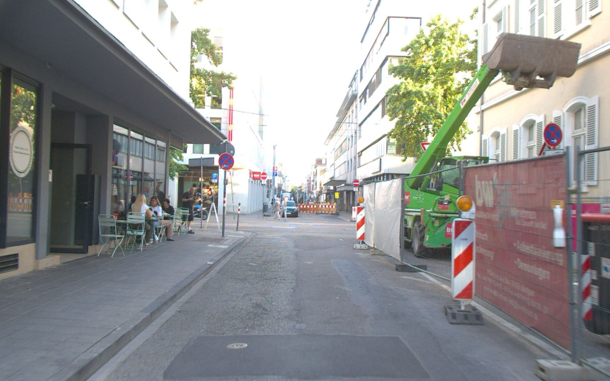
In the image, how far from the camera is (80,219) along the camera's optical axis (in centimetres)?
1249

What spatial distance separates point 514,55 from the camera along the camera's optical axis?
12832 mm

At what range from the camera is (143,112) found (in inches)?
581

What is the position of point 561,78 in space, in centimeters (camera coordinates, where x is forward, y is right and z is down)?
(1489, 698, -291)

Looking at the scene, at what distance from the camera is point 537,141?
16.2m

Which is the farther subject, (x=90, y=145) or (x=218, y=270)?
(x=90, y=145)

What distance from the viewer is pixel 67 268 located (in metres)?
10.2

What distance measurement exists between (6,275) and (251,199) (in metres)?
46.6

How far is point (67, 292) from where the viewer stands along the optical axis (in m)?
8.09

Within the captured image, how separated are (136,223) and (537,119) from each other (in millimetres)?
11729

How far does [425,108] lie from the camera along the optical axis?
38692mm

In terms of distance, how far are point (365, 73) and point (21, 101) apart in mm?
51884

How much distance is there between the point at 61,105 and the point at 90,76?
50.1 inches

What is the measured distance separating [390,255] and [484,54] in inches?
221

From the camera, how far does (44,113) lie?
970 cm

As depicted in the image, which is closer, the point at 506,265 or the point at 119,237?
the point at 506,265

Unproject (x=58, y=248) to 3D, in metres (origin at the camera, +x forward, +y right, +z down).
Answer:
(12.44, -5.57, 1.26)

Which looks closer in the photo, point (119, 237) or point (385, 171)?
point (119, 237)

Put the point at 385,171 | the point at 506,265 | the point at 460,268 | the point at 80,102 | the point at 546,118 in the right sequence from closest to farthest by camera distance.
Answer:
the point at 506,265 < the point at 460,268 < the point at 80,102 < the point at 546,118 < the point at 385,171

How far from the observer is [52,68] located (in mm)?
9921

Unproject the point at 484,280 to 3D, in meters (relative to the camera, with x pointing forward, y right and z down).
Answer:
(7.54, 2.47, 1.18)

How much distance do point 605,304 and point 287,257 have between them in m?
8.93

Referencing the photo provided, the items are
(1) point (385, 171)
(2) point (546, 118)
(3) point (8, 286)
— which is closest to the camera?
(3) point (8, 286)
